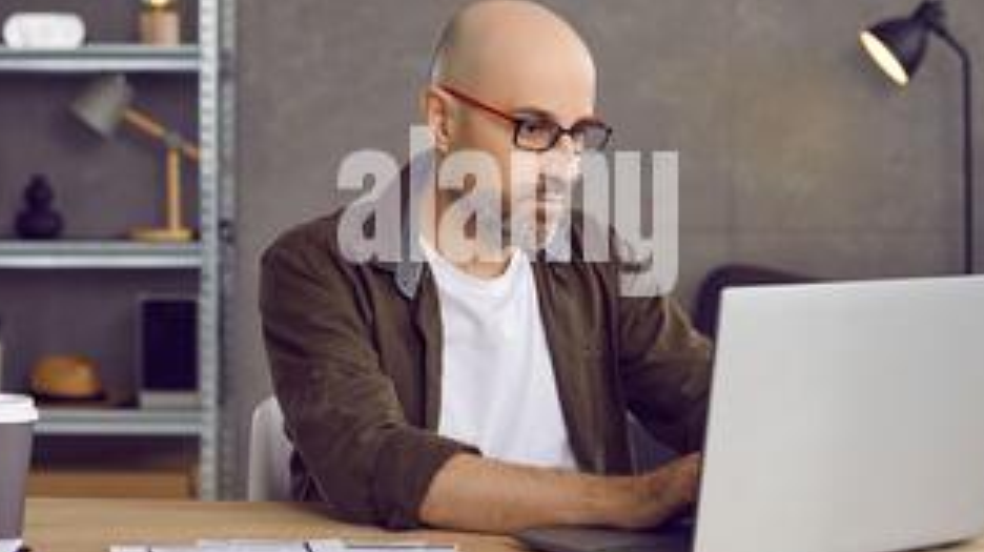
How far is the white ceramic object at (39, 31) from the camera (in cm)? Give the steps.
Opposite edges: (1, 31), (86, 31)
Physical size ≈ 13.2 cm
Size in pixels = 86 - 1 = 85 px
Focal length ≈ 3070 px
Depth = focal length * physical size / size in pixels = 3070 * 13.2 / 85 = 476.8 cm
